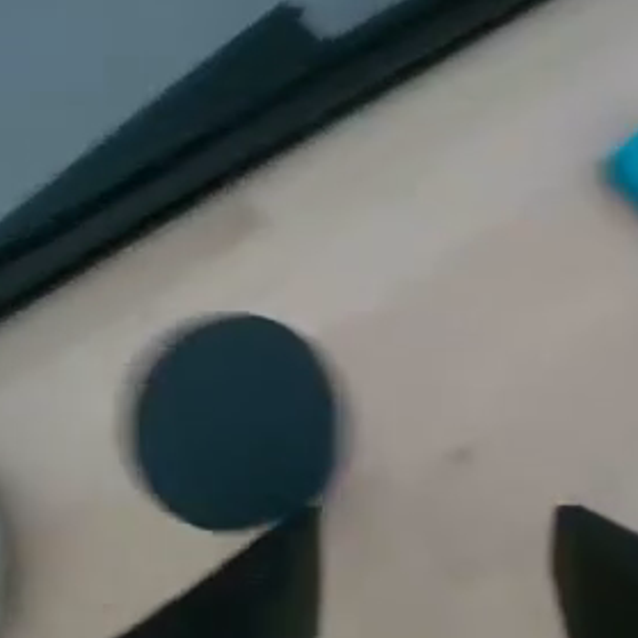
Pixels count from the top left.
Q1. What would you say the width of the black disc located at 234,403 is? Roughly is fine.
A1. Looks like 40 mm.

